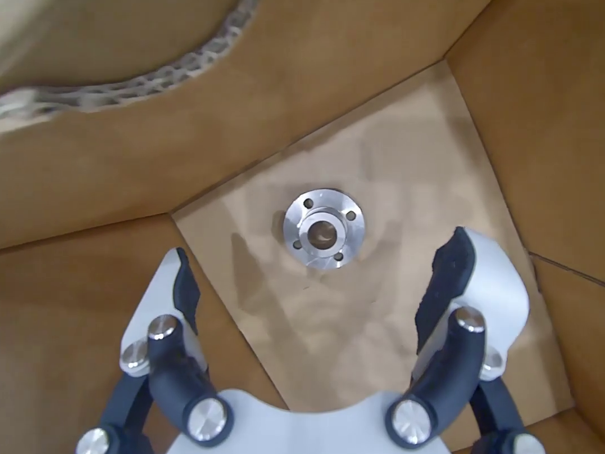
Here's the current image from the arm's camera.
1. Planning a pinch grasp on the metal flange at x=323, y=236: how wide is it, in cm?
approximately 5.5 centimeters
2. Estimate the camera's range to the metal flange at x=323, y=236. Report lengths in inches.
approximately 7.2 inches
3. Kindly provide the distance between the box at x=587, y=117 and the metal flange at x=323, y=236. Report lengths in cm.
approximately 14.6 centimeters
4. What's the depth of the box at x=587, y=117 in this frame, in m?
approximately 0.099 meters
